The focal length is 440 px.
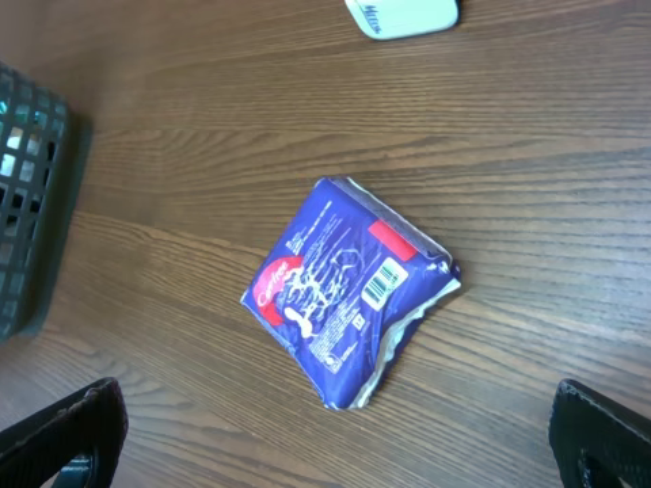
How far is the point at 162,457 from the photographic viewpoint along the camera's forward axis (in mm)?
450

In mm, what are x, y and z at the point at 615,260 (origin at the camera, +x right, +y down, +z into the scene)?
(182, 11, 270)

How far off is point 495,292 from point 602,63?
175mm

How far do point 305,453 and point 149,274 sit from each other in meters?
0.28

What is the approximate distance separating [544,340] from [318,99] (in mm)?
293

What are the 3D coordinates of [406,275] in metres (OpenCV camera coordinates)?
(0.052, 0.020, 0.283)

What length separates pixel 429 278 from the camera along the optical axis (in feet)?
0.92

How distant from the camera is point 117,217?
1.895 feet

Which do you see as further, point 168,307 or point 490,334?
point 168,307

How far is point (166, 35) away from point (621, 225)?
1.941ft

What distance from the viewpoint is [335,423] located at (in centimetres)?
35.3

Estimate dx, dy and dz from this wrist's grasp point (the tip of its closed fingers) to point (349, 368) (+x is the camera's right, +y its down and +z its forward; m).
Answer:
(0.014, 0.048, 0.196)

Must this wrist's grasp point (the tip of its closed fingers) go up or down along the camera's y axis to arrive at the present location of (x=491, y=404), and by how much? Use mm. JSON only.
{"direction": "down", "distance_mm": 74}

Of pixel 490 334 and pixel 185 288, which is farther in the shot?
pixel 185 288

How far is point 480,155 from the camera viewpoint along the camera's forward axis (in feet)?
1.09

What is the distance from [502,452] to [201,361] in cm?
29.1

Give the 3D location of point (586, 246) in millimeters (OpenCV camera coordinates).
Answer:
(170, 1, 281)

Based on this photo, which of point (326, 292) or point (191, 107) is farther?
point (191, 107)

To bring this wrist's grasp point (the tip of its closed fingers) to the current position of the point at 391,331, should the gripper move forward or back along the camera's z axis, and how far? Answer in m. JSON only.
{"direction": "forward", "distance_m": 0.196}

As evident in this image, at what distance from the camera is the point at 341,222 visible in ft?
1.04

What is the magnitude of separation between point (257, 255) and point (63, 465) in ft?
1.18

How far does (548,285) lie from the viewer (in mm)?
288

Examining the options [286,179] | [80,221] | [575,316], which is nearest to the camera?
[575,316]

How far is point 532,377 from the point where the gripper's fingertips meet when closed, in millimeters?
236

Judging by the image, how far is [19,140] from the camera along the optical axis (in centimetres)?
56.3

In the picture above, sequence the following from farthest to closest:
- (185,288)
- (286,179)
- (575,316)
(185,288), (286,179), (575,316)

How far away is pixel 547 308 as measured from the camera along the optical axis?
0.29 m
